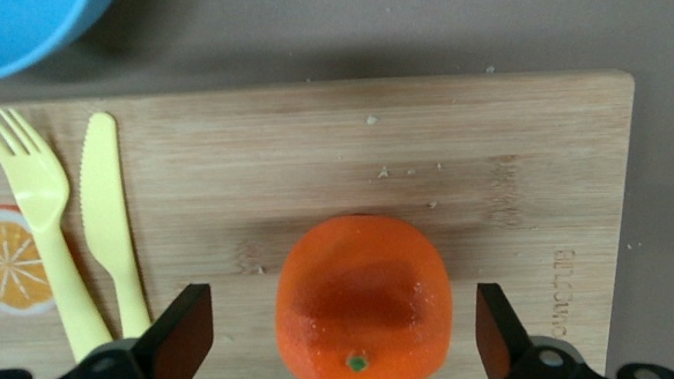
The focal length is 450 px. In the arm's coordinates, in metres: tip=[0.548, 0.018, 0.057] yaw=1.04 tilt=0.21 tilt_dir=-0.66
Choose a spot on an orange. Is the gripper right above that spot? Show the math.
Orange: at (363, 310)
Spot straight below the gripper: (345, 293)
Error right in the picture ≈ 0.007 m
Error up in the picture ≈ -0.004 m
Picture right, in the arm's axes = (cos(yaw), sin(yaw)) = (cos(1.04), sin(1.04)) = (0.506, 0.862)
Picture up, in the arm's axes = (-sin(yaw), cos(yaw)) = (-0.862, 0.506)
Move = error right * picture right + error up * picture up = 0.007 * (0.506, 0.862) + (-0.004) * (-0.862, 0.506) = (0.007, 0.004) m
Target = tip + move = (0.548, 0.018) + (0.007, 0.004) = (0.555, 0.022) m
Distance to move = sqrt(0.007^2 + 0.004^2) = 0.008 m
Lined up (within 0.02 m)? 0.008 < 0.02, so yes
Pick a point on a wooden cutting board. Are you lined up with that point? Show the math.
Wooden cutting board: at (504, 165)
Spot straight below the gripper: (345, 293)
Error right in the picture ≈ 0.069 m
Error up in the picture ≈ 0.029 m
Picture right, in the arm's axes = (cos(yaw), sin(yaw)) = (cos(1.04), sin(1.04)) = (0.506, 0.862)
Picture up, in the arm's axes = (-sin(yaw), cos(yaw)) = (-0.862, 0.506)
Move = error right * picture right + error up * picture up = 0.069 * (0.506, 0.862) + 0.029 * (-0.862, 0.506) = (0.010, 0.074) m
Target = tip + move = (0.548, 0.018) + (0.010, 0.074) = (0.558, 0.092) m
Distance to move = sqrt(0.010^2 + 0.074^2) = 0.075 m
Lined up (within 0.02 m)? 0.075 >= 0.02, so no
